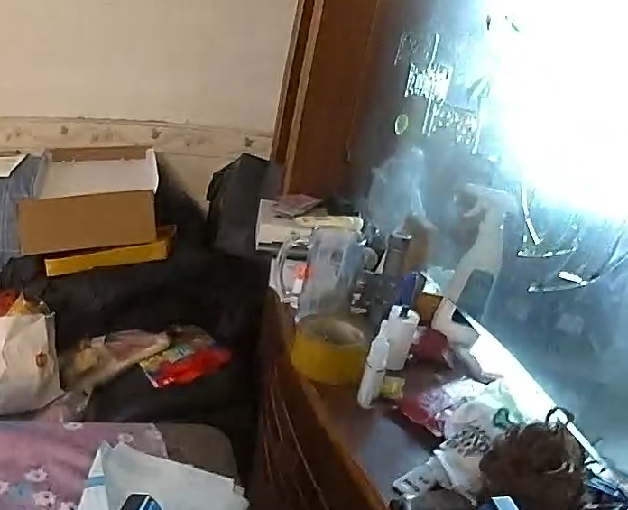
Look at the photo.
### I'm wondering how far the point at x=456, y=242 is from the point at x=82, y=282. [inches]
32.9 in or so.

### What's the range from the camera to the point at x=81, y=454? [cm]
I'd say 58.4 cm.

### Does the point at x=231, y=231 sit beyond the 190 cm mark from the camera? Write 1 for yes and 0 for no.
0

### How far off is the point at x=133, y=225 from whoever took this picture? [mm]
1233 mm.

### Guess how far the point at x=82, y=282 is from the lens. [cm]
That's 119.7 cm.

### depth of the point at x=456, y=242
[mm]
Close to 821 mm.

